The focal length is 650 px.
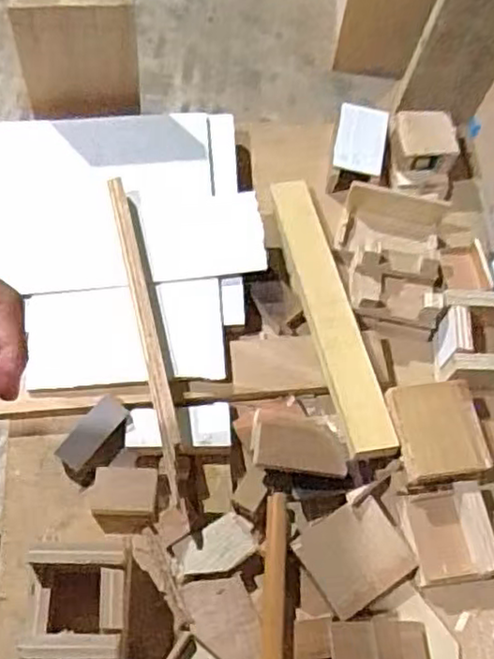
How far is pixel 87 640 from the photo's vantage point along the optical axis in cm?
46.8

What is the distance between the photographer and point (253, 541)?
57.7 cm

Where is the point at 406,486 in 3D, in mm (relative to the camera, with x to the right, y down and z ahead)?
(150, 152, 621)

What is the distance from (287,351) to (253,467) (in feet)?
0.421

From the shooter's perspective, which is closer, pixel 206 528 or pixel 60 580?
pixel 60 580

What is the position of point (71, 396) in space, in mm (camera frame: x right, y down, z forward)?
(-173, 68, 626)

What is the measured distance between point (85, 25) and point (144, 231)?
21.0cm

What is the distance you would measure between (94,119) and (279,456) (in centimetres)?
45.6

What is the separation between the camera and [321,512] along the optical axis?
0.596m

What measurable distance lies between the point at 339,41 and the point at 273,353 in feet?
5.004

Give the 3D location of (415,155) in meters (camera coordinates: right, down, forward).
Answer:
(0.187, -0.190, 0.793)

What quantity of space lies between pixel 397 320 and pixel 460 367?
0.083 metres

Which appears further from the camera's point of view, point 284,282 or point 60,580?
point 284,282

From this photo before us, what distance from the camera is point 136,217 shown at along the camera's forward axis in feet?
2.388

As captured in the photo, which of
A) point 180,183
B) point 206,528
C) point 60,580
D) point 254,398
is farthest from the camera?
point 180,183

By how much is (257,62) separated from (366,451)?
1648 millimetres

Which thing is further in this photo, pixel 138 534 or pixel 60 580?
pixel 138 534

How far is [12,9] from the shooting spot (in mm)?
700

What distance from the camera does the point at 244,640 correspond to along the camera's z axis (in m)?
0.530

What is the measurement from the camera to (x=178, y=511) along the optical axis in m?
0.591

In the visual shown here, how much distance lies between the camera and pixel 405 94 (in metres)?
0.818

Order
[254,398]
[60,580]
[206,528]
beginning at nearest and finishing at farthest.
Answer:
[60,580], [206,528], [254,398]

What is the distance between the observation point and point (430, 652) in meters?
0.553
